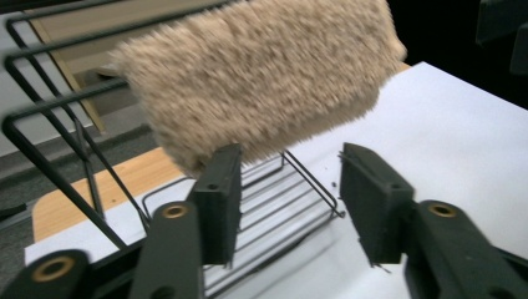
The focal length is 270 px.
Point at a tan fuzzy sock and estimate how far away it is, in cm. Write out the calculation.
Location: (268, 70)
Endpoints: (148, 118), (391, 22)
Span in the image = √((391 − 148)² + (118 − 22)²) = 261 px
Physical span ≈ 12.6 cm
Depth = focal length × physical span / span in the image = 270 × 12.6 / 261 = 13.0 cm
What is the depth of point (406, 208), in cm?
7.1
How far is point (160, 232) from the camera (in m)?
0.06
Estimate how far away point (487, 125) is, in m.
0.48
